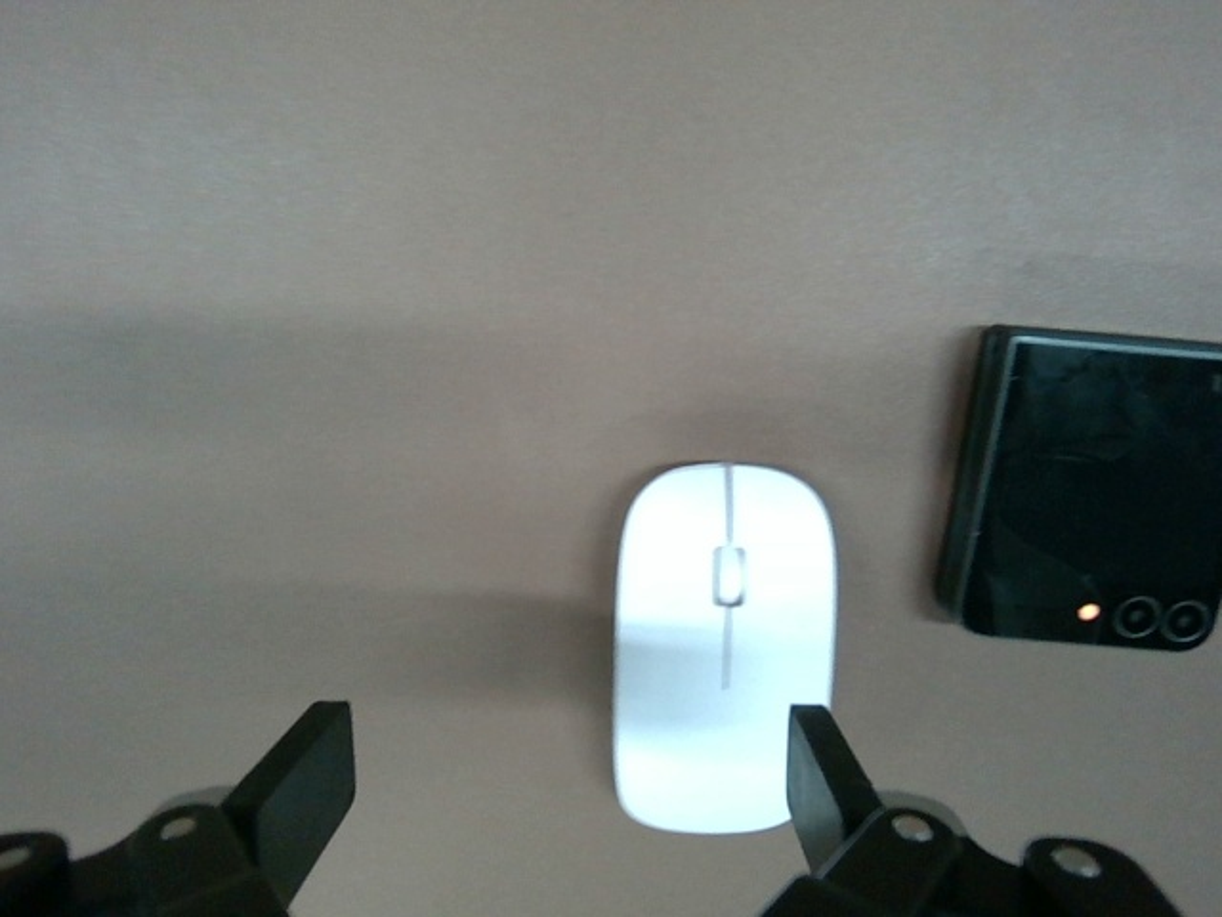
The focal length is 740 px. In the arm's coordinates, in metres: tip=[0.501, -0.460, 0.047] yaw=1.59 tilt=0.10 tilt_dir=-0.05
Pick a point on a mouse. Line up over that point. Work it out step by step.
Mouse: pixel (724, 648)
Where the gripper would land: (583, 644)
Gap right in the image ~ 0.038 m
Gap up in the image ~ 0.008 m
Image right, in the arm's axes = (cos(yaw), sin(yaw)) = (cos(1.59), sin(1.59)) = (-0.019, 1.000)
Image up, in the arm's axes = (-sin(yaw), cos(yaw)) = (-1.000, -0.019)
Move = gap right * image right + gap up * image up = 0.038 * (-0.019, 1.000) + 0.008 * (-1.000, -0.019) = (-0.009, 0.038) m
Goal = tip + move = (0.501, -0.460) + (-0.009, 0.038) = (0.492, -0.422) m
Length of the move = sqrt((-0.009)**2 + 0.038**2) = 0.039 m
Lined up before the move (within 0.02 m)? 0.039 >= 0.02, so no
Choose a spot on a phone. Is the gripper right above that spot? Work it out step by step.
Phone: pixel (1083, 488)
Where the gripper would land: (583, 644)
Gap right in the image ~ 0.133 m
Gap up in the image ~ 0.047 m
Image right, in the arm's axes = (cos(yaw), sin(yaw)) = (cos(1.59), sin(1.59)) = (-0.019, 1.000)
Image up, in the arm's axes = (-sin(yaw), cos(yaw)) = (-1.000, -0.019)
Move = gap right * image right + gap up * image up = 0.133 * (-0.019, 1.000) + 0.047 * (-1.000, -0.019) = (-0.050, 0.132) m
Goal = tip + move = (0.501, -0.460) + (-0.050, 0.132) = (0.451, -0.328) m
Length of the move = sqrt((-0.050)**2 + 0.132**2) = 0.141 m
Lined up (within 0.02 m)? 0.141 >= 0.02, so no
